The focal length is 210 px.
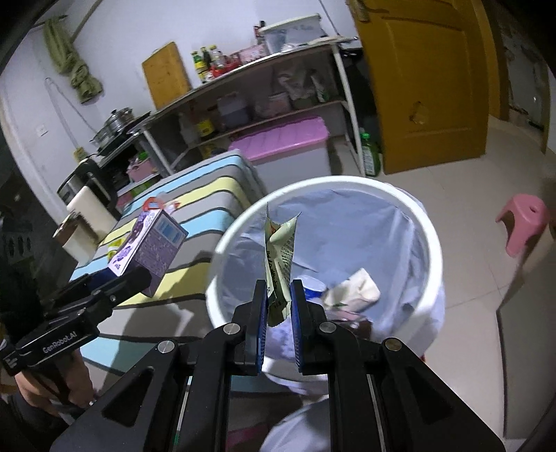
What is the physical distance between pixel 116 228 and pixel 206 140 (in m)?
0.917

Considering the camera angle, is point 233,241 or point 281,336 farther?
point 233,241

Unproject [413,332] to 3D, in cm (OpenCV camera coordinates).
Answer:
(9.7, 7.0, 11.6)

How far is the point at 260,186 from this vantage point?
54.0 centimetres

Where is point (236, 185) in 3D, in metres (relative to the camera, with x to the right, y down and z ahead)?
(-0.077, -0.093, 0.399)

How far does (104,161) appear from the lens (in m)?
0.966

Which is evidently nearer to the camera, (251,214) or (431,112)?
(251,214)

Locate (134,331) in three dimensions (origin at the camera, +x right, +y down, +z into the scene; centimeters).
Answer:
(-18.5, 12.7, 21.1)

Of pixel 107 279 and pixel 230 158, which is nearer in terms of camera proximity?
pixel 107 279

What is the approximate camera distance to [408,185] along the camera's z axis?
0.918 m

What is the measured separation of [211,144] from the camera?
130.5 cm

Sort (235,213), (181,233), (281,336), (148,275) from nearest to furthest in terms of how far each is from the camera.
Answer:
(148,275) < (181,233) < (281,336) < (235,213)

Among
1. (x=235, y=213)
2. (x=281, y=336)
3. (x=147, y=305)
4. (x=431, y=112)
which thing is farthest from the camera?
(x=431, y=112)

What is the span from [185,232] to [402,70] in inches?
41.46

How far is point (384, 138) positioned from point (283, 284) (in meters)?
1.036

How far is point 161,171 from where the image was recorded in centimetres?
105.1

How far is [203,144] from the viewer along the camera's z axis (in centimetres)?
125.3

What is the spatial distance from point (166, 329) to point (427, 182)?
3.927 feet

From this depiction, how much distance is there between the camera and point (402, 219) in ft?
0.682

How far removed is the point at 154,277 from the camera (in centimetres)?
15.2

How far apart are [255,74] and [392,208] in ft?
4.134

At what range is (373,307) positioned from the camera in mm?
266

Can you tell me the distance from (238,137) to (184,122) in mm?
370
